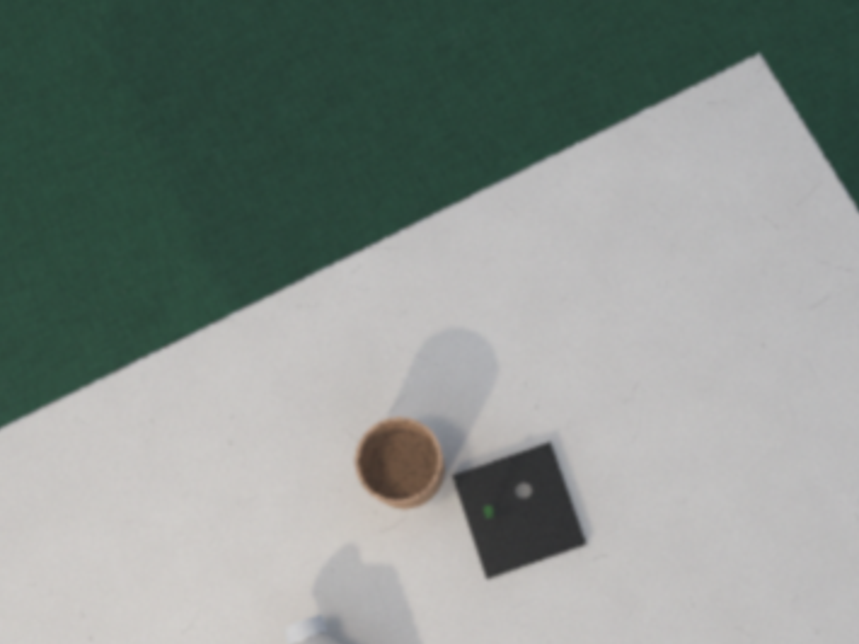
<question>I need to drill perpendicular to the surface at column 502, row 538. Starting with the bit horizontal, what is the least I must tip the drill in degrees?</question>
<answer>90 degrees</answer>
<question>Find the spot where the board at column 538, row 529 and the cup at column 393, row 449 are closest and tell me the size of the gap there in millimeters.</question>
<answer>6 millimeters</answer>
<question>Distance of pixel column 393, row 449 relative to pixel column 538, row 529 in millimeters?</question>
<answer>131 millimeters</answer>
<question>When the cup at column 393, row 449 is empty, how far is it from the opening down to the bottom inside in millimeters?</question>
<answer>48 millimeters</answer>
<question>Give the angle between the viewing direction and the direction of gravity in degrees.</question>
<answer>15 degrees</answer>
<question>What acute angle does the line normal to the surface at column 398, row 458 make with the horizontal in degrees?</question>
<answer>90 degrees</answer>
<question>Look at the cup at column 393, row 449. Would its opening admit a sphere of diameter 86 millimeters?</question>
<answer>No</answer>
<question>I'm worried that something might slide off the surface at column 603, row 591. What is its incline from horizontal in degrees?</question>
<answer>0 degrees</answer>
